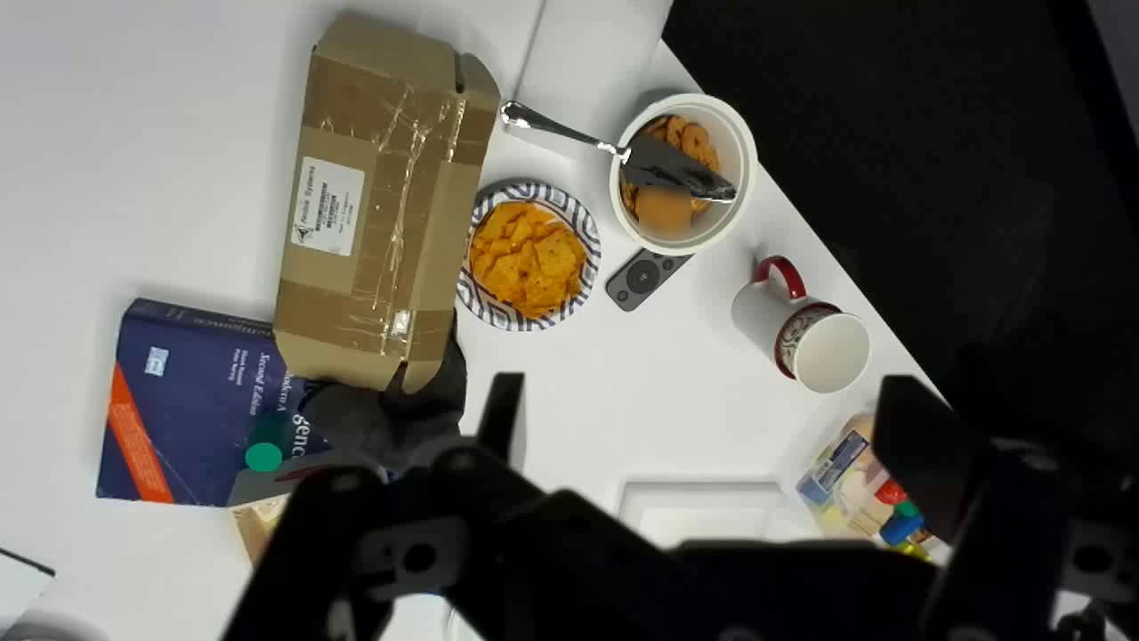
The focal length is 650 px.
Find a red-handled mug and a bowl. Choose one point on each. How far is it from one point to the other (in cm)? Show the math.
Red-handled mug: at (812, 336), depth ≈ 63.5 cm
Bowl: at (496, 312), depth ≈ 66.3 cm
Gap in the image plane ≈ 31.2 cm
Depth gap = 66.3 − 63.5 = 2.8 cm
Straight-line distance = √(gap in the image plane² + depth gap²) = √(31.2² + 2.8²) = 31.3 cm
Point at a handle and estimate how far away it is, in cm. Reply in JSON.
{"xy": [796, 290], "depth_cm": 67.9}
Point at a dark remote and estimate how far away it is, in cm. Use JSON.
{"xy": [650, 268], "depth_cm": 70.0}
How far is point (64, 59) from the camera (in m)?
0.52
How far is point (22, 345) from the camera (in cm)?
58.4
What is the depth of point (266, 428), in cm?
64.3
